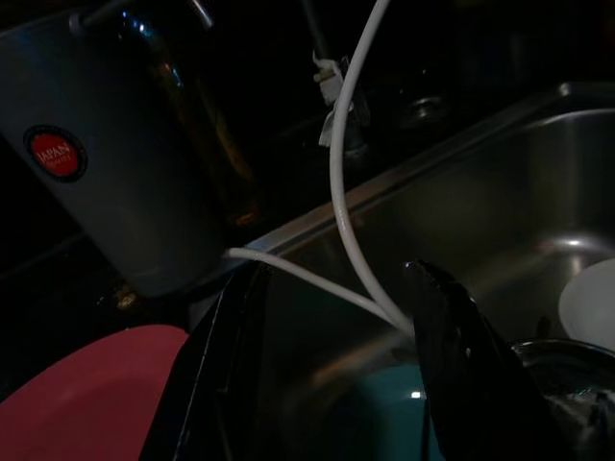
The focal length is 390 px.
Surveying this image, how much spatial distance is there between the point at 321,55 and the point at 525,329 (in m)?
0.377

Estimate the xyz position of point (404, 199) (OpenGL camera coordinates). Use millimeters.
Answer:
(105, 32, -437)

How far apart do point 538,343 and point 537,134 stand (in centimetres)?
24.4

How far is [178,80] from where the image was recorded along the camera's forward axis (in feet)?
1.179

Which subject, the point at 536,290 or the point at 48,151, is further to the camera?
the point at 536,290

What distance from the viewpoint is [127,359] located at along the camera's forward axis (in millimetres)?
295

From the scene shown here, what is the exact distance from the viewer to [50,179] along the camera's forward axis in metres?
0.304

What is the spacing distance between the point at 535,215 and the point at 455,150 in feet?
0.474

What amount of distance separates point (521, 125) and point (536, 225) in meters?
0.129

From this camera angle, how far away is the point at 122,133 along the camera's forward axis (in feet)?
1.000

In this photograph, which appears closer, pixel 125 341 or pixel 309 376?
pixel 125 341

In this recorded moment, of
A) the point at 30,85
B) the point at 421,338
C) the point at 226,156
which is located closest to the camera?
the point at 421,338

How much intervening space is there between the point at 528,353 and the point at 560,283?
16.1 cm

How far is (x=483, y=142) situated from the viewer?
1.454ft

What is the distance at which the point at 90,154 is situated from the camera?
0.297 m

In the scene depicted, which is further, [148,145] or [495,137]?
[495,137]

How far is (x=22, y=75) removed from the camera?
0.875 feet

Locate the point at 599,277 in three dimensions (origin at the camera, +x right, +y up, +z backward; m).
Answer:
(0.309, -0.053, -0.413)

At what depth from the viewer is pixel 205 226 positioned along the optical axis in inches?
14.80

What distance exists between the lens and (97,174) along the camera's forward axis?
304 millimetres

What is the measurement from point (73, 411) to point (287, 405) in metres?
0.225

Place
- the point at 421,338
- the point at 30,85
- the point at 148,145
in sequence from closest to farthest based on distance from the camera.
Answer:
the point at 421,338, the point at 30,85, the point at 148,145

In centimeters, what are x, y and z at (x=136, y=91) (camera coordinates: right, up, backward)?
(-14.2, 11.2, -31.8)
